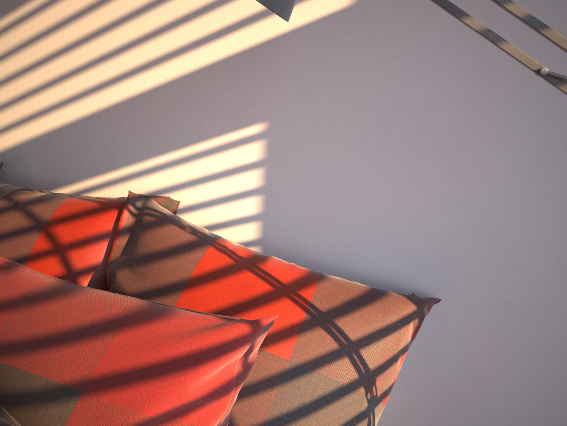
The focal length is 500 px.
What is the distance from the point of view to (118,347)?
81 centimetres

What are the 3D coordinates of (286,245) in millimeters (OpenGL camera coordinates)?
(8, -85, -1290)

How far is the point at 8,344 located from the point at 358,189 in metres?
0.80

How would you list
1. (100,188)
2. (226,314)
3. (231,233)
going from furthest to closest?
1. (100,188)
2. (231,233)
3. (226,314)

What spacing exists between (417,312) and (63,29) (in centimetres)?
123

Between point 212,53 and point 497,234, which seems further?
point 212,53

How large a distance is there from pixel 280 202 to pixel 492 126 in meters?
0.52

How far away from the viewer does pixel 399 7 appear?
41.8 inches

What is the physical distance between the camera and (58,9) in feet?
4.69

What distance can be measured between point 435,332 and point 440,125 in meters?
0.49

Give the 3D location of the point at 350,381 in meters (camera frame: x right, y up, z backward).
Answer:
(0.13, -0.33, -0.95)

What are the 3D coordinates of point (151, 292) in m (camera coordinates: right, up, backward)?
(-0.28, -0.17, -1.03)

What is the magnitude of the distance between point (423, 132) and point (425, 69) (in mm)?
131

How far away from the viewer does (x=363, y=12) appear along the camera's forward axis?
1094 millimetres

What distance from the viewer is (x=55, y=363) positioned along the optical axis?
2.70 feet

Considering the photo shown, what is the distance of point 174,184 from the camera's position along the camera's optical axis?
55.0 inches

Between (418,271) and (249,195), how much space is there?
47cm

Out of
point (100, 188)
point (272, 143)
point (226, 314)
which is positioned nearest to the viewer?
point (226, 314)

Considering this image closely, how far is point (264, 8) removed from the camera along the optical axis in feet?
3.88

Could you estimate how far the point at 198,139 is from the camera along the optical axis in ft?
4.37

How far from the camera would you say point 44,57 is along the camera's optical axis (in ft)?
4.89

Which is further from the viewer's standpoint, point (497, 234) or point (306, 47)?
point (306, 47)

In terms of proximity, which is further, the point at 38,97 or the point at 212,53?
the point at 38,97
